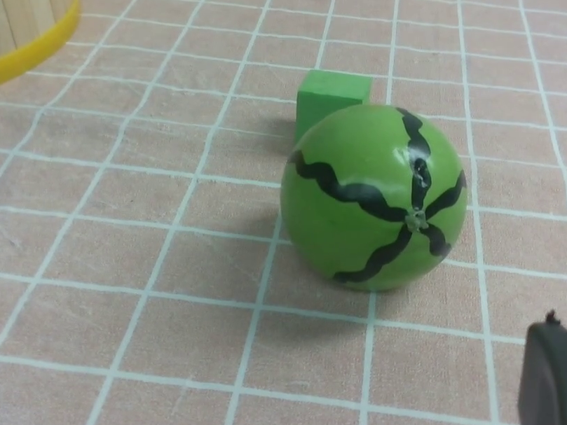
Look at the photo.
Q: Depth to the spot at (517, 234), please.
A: It's about 304 millimeters away.
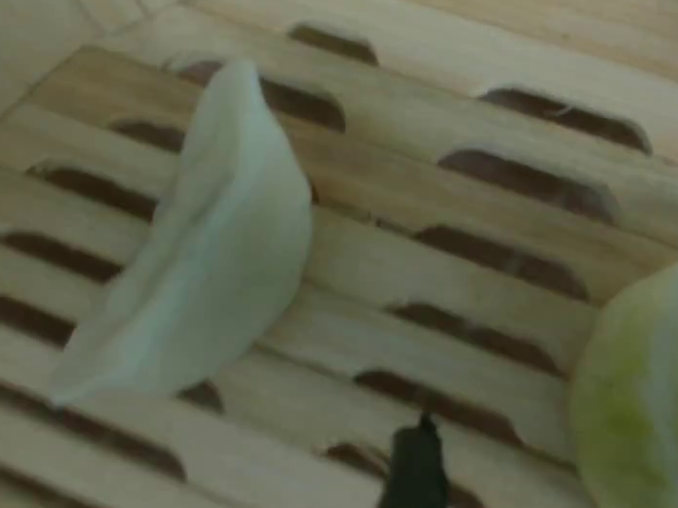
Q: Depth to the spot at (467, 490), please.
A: It's about 155 millimeters away.
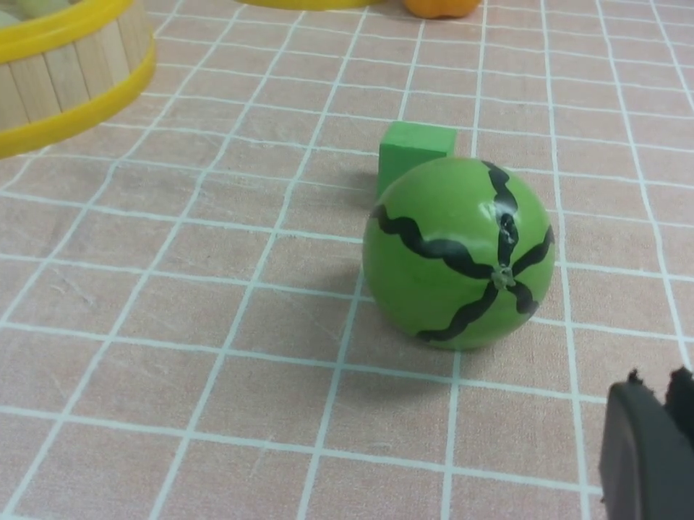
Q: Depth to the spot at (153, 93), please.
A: It's about 443 millimeters away.
